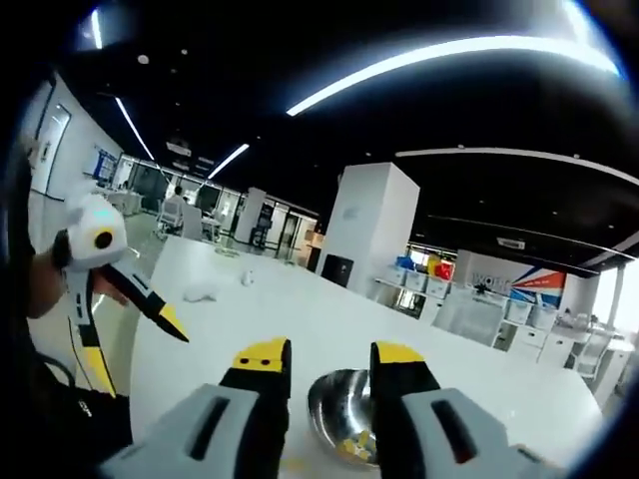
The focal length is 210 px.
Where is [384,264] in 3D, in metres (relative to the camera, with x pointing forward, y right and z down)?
(3.216, 0.872, 0.384)

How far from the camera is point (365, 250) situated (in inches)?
118.96

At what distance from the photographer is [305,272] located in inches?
64.45

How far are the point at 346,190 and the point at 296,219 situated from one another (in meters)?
2.291

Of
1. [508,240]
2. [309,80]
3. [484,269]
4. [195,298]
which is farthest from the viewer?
[484,269]

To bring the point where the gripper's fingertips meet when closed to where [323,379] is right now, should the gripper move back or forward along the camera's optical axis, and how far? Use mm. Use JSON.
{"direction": "forward", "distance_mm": 119}

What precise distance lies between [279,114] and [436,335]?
3.329m

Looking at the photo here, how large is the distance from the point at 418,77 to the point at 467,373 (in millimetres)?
2299

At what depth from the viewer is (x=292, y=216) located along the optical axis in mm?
5569

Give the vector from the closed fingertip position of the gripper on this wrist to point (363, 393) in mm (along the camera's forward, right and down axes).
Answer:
(131, 42, 181)

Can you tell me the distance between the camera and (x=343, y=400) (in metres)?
0.243

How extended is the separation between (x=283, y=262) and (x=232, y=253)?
49.7 centimetres

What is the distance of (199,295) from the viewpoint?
542 mm

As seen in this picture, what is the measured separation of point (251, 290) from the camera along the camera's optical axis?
2.615 feet

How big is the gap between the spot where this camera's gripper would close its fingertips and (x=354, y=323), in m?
0.709

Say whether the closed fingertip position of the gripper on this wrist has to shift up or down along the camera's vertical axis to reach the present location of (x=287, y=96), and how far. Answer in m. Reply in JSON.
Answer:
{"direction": "up", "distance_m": 1.984}

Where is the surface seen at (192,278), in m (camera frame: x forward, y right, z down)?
(0.663, -0.517, 0.145)

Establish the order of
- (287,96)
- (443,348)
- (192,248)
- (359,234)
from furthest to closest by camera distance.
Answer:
(359,234), (287,96), (192,248), (443,348)

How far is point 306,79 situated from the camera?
6.291 feet

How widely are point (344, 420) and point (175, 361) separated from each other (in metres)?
0.294

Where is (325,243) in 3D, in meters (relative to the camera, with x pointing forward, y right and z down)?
(3.666, -0.057, 0.061)

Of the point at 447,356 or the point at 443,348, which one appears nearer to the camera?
the point at 447,356

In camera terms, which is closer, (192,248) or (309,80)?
(192,248)

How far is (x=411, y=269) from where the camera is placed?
2.654 meters

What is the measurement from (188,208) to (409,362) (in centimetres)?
245.6

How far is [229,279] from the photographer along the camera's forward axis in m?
0.833
